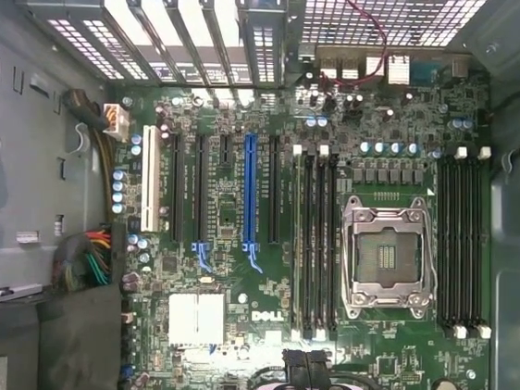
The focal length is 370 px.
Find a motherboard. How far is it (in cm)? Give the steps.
Location: (271, 232)
Edges: (129, 244), (488, 242)
Apparent size = sqrt((488 - 129)^2 + (244 - 242)^2) = 359 px
True size: about 30.7 cm
Distance from the camera = focal length * true size / apparent size = 370 * 30.7 / 359 = 31.6 cm
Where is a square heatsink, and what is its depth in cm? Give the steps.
Location: (197, 320)
Edges: (168, 319), (224, 319)
Apparent size = 224 - 168 = 56 px
True size: about 4.5 cm
Distance from the camera = focal length * true size / apparent size = 370 * 4.5 / 56 = 29.7 cm
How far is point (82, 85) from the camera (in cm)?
27.2
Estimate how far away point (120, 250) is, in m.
0.296
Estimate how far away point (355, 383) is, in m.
0.306
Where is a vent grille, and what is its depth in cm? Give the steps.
Location: (390, 18)
Edges: (303, 24), (464, 24)
Apparent size = 464 - 303 = 161 px
True size: about 11.2 cm
Distance from the camera = focal length * true size / apparent size = 370 * 11.2 / 161 = 25.7 cm
